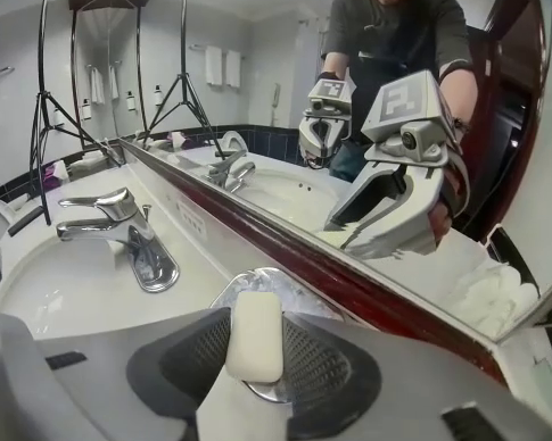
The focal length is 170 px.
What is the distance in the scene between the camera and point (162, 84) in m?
0.98

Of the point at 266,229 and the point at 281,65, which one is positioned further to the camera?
the point at 281,65

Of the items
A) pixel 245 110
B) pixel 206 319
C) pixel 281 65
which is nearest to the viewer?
pixel 206 319

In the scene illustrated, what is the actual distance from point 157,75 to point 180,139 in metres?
0.63

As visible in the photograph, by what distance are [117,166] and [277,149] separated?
150.1 cm

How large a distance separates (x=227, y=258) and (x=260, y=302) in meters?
0.13

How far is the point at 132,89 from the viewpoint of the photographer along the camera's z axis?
0.87 m

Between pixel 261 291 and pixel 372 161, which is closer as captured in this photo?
pixel 261 291

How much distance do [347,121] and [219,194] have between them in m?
0.33

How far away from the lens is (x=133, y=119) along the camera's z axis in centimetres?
101.3

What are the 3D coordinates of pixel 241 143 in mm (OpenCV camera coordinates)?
(-335, -783, 1627)

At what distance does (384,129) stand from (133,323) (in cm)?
39.0

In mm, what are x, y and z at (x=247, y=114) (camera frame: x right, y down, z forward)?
(-304, -1225, 1763)

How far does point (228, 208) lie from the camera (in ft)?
0.59

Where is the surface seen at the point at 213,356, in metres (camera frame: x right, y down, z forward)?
(-0.035, 0.081, 0.081)

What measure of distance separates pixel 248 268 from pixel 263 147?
1913 millimetres

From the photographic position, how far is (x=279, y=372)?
0.290 feet

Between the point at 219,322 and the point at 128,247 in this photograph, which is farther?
the point at 128,247

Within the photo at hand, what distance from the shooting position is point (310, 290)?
13.7 centimetres

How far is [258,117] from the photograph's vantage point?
67.91 inches

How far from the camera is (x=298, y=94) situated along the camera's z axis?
1514 millimetres

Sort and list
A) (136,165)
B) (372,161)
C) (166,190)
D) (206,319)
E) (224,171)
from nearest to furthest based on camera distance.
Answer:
(206,319)
(372,161)
(166,190)
(224,171)
(136,165)

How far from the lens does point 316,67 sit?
1.50 metres
